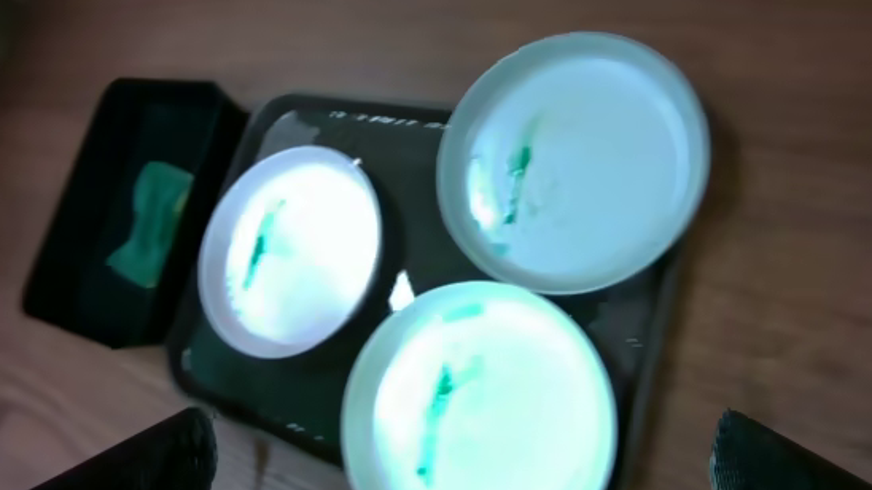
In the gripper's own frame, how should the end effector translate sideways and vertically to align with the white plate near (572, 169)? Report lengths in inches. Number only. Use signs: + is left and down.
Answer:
(-3.0, 1.4)
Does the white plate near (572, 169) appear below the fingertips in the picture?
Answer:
no
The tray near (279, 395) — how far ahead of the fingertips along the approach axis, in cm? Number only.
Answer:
26.3
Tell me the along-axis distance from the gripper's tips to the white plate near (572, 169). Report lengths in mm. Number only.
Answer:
292
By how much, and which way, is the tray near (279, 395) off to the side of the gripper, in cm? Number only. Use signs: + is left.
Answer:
15.4
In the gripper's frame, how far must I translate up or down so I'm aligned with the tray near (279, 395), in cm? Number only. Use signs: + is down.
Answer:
22.0
